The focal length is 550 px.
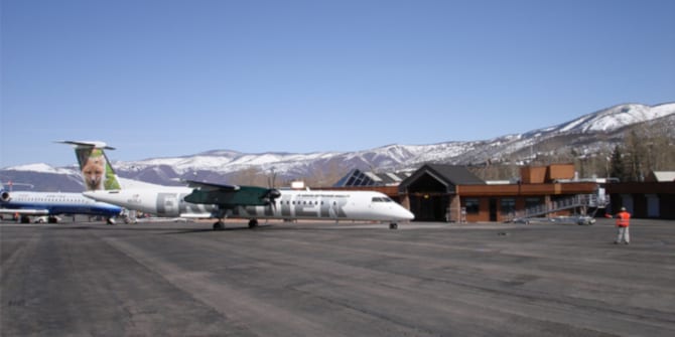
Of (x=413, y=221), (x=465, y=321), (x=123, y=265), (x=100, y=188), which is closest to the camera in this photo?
(x=465, y=321)

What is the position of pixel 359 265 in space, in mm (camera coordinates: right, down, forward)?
(777, 3469, 19750)

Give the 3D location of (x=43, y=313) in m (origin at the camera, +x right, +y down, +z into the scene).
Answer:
(-6.45, 3.19, 12.09)

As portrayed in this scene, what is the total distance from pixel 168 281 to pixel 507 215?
169 ft

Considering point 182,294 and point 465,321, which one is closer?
point 465,321

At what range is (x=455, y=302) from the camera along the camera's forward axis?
12.4 metres

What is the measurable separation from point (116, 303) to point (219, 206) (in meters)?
32.9

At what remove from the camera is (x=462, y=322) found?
10414mm

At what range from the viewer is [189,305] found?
12703mm

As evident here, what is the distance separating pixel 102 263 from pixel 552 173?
193 ft

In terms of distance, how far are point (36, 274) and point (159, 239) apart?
16.8 m

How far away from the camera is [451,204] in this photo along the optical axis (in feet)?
206

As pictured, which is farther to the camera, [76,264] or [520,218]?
[520,218]

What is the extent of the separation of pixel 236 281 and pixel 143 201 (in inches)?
1342

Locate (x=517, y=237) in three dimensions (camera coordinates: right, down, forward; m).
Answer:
(10.33, 3.99, 31.64)

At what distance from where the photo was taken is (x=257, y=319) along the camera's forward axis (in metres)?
11.0

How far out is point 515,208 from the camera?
6184 cm

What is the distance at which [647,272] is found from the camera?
16531 mm

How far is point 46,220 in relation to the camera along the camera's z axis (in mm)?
73938

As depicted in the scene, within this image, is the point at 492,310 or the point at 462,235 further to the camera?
the point at 462,235

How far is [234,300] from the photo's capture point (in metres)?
13.2

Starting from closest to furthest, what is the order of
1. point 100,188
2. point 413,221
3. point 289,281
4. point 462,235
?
point 289,281 → point 462,235 → point 100,188 → point 413,221

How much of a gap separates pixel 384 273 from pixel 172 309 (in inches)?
290
